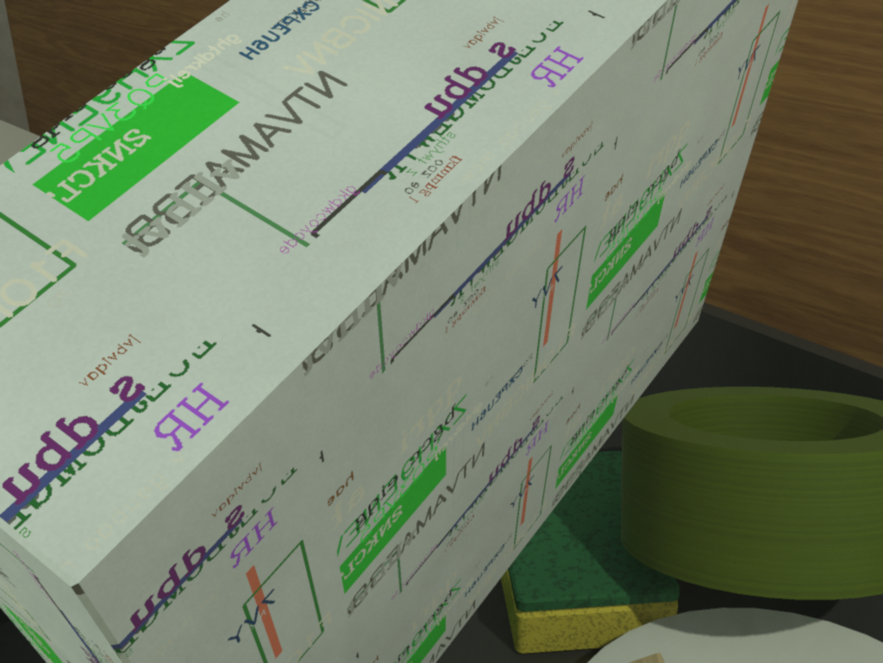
| closest between point [675, 386] and point [618, 515] | Point [618, 515]. |
| closest between the sponge at [584, 572] and point [218, 11] | Point [218, 11]. |
| closest between point [836, 446] and point [390, 234] | Point [390, 234]. |
| closest between point [321, 44] and point [782, 371] | Point [321, 44]. |
| distance the sponge at [584, 572] to point [618, 515] | 3.9 cm. |
